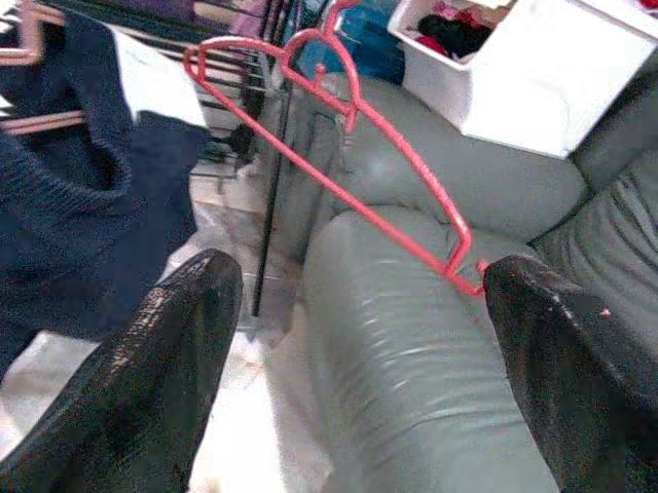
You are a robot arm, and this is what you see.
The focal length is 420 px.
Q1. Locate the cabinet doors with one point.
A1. Not in view.

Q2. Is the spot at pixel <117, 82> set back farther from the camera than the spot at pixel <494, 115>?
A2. No.

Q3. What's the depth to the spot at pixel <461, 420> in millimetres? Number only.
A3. 495

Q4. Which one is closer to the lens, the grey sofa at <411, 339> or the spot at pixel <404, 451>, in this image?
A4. spot at pixel <404, 451>

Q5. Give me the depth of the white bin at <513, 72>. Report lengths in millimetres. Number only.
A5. 709

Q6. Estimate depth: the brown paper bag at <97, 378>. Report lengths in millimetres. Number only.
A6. Not in frame.

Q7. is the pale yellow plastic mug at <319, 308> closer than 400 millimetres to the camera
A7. Pale yellow plastic mug not found.

